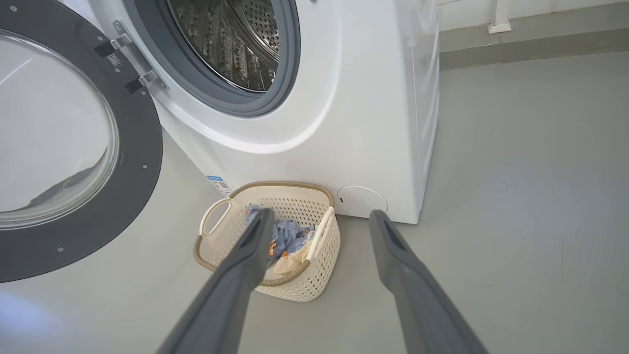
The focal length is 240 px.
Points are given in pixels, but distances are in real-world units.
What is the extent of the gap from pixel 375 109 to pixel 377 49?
7.7cm

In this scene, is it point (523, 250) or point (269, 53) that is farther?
point (269, 53)

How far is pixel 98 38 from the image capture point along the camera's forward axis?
40.0 centimetres

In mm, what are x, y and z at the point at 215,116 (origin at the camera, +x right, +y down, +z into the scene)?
(-206, -123, 503)

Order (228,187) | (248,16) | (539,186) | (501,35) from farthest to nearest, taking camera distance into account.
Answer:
(501,35) > (228,187) > (248,16) > (539,186)

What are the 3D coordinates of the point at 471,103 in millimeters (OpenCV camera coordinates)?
(471, -216, 716)

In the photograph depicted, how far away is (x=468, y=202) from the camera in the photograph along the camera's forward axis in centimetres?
48.6

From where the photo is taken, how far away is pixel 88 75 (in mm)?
403

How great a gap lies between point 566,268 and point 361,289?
31.3 cm

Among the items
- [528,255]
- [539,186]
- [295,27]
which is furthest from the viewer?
[539,186]

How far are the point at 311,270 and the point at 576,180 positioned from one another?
1.716 feet

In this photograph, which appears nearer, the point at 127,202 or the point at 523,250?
the point at 523,250

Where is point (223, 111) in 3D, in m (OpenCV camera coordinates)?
(-0.181, -0.126, 0.478)

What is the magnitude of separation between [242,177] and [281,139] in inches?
7.63

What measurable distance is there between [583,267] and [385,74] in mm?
409

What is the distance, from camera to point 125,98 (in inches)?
17.63

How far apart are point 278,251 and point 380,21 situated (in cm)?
41.9

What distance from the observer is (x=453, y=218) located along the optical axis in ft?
1.547

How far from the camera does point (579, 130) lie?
1.678 feet

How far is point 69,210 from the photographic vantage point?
42.1 centimetres

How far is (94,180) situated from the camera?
0.447m

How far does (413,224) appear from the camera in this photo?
1.613 feet
